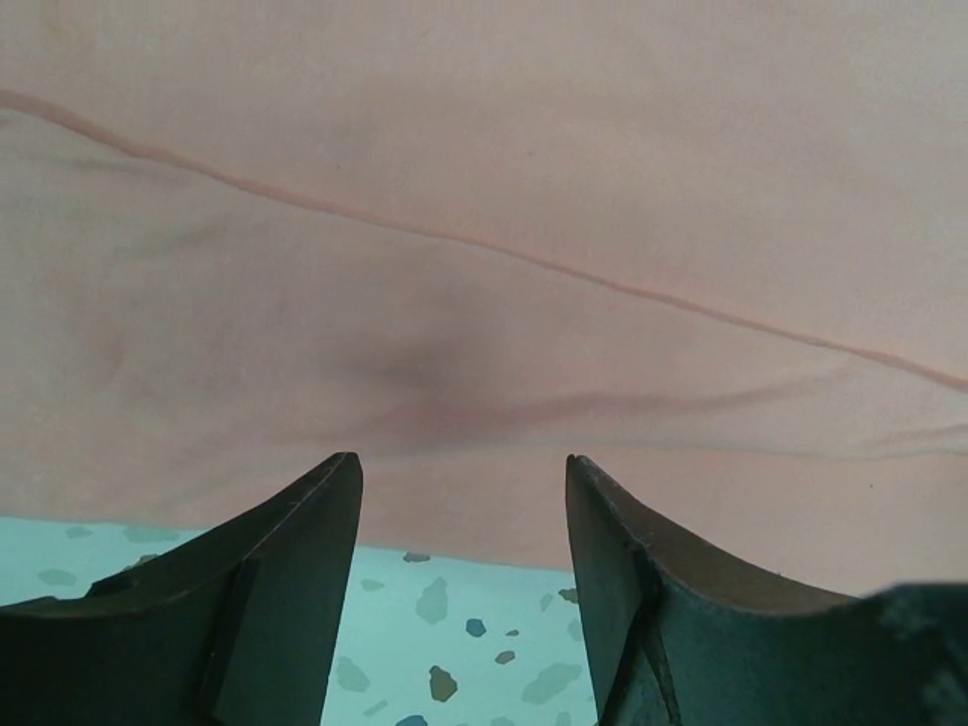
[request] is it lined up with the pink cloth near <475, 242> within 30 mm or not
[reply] Yes.
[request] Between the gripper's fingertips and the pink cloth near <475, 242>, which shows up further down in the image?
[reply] The gripper's fingertips.
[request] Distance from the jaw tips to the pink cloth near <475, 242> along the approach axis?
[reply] Approx. 0.073 m.
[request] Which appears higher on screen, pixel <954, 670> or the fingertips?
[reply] The fingertips.
